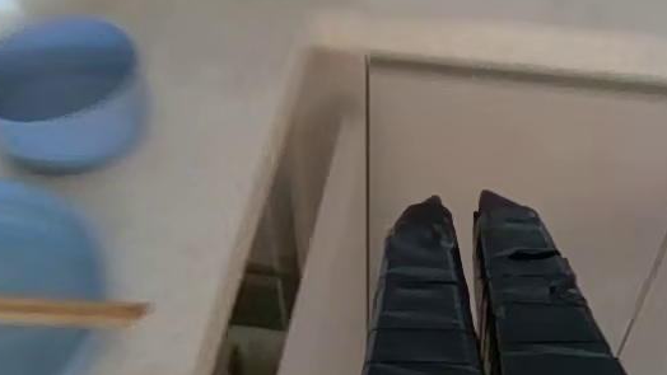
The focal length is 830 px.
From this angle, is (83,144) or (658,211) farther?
(658,211)

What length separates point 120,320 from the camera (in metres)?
0.435

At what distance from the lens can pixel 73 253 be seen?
482 mm

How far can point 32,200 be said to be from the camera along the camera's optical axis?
1.645ft

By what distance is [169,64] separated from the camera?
2.071ft

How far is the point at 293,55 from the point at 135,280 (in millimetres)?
236

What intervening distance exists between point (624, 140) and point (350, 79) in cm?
26.1

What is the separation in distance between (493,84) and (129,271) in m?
0.393

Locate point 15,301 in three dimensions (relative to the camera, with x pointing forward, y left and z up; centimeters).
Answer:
(44.6, 16.8, -6.1)

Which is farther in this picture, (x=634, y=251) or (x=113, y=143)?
(x=634, y=251)

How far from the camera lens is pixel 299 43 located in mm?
666

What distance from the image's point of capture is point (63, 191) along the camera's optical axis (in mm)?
542

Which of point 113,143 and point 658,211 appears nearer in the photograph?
point 113,143

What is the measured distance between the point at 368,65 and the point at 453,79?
0.078 metres

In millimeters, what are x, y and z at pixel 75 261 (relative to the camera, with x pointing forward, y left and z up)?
(479, 146, -43)

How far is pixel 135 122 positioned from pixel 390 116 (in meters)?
0.298

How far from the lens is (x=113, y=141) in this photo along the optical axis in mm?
550

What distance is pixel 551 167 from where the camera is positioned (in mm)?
802

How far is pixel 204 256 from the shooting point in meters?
0.502

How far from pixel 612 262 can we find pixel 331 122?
0.342m

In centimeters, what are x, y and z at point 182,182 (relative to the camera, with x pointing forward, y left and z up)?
(54.5, 9.7, 0.2)
